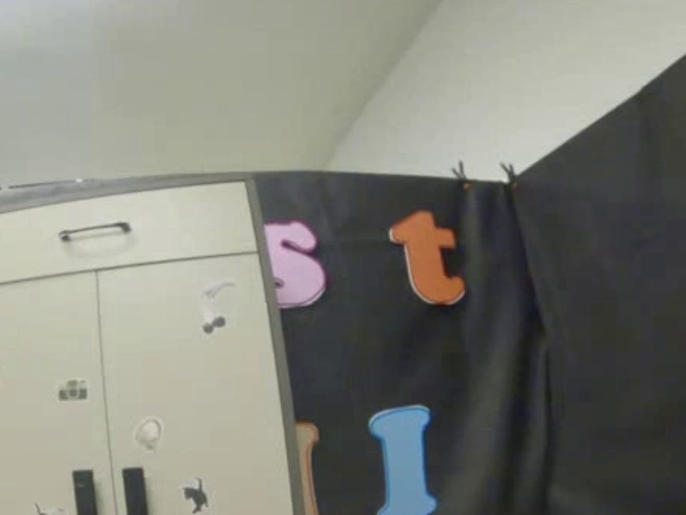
In this picture, how far from the camera is pixel column 198, row 14?
~1966 mm.

In this picture, how far from the camera is pixel column 555, row 511?
~1122 mm.

In this picture, how far from the camera is pixel column 350, row 211?
~1323 mm.

In this picture, how far from the camera is pixel column 186, row 384?
~647 mm.

In this picture, how far from the camera is pixel column 24, row 434?
~539 mm.

In this picture, how far from the camera is pixel column 393, row 159?
~2375 mm.

camera to pixel column 378, row 330 distance pls
~1191 mm.

Work out how far pixel column 378, row 330 is from pixel column 24, row 434.
~836 mm.

